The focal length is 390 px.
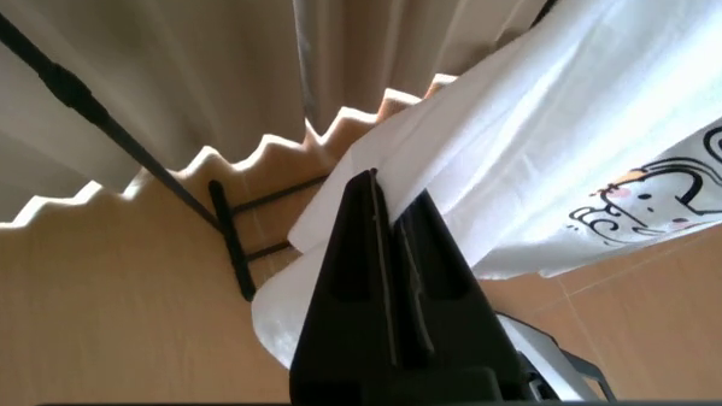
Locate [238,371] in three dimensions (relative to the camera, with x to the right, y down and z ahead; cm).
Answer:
(-35.9, 49.2, 113.1)

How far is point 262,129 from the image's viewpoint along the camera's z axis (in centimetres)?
127.4

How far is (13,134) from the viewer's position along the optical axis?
2.739 feet

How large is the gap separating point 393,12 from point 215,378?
1110mm

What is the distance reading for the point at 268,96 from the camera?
109.4cm

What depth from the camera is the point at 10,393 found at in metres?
1.083

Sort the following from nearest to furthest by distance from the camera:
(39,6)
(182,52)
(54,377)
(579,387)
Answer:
1. (39,6)
2. (182,52)
3. (579,387)
4. (54,377)

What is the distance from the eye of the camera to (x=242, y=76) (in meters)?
0.976

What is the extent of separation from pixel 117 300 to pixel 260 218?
49.8cm

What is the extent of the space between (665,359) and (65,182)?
1913 millimetres

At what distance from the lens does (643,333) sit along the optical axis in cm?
124.0

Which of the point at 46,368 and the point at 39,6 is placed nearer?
the point at 39,6

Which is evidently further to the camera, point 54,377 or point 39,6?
point 54,377

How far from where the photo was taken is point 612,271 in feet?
4.263

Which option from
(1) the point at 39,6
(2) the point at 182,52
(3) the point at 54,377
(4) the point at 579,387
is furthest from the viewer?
(3) the point at 54,377

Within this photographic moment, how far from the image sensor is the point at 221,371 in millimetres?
1128

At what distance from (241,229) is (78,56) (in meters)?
0.665

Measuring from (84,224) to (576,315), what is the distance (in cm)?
161.4

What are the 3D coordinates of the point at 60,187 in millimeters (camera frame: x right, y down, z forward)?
(-917, -48, 1167)

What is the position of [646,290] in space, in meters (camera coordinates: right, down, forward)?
(0.930, 0.287, 1.283)

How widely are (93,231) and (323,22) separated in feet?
3.302

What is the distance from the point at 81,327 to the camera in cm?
115.2

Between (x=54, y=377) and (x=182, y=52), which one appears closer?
(x=182, y=52)
